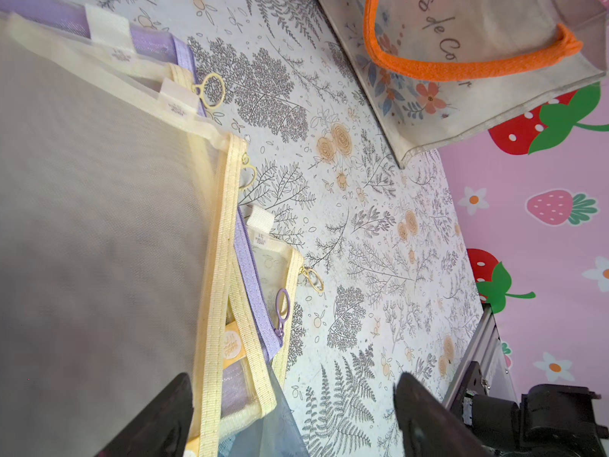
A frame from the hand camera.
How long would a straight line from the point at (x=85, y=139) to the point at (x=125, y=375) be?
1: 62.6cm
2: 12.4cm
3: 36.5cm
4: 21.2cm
2
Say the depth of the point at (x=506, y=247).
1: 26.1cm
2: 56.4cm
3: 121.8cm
2
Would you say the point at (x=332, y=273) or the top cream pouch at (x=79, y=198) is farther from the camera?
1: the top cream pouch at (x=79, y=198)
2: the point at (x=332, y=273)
2
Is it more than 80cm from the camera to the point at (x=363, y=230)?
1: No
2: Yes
1
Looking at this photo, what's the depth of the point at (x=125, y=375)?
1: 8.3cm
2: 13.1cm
2
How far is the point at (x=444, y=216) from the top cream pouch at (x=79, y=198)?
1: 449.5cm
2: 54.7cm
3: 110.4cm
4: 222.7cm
2
